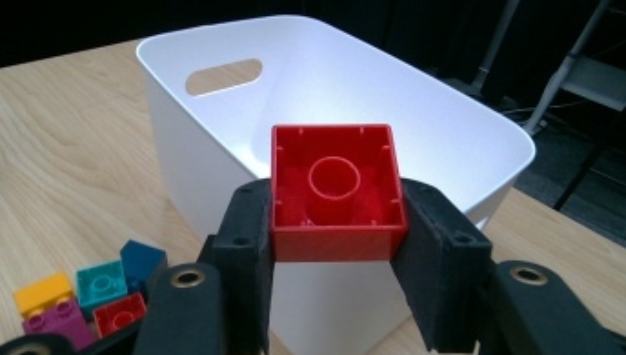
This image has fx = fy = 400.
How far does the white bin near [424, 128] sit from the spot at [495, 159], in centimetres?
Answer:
Approximately 6.3 cm.
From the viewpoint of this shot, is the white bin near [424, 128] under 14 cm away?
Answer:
No.
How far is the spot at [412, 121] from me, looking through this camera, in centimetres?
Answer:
That's 33.3 cm.
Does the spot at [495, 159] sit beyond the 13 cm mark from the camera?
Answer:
Yes.
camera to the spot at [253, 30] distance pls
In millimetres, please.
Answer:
The depth is 360 mm.
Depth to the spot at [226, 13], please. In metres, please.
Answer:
That's 1.422 m.
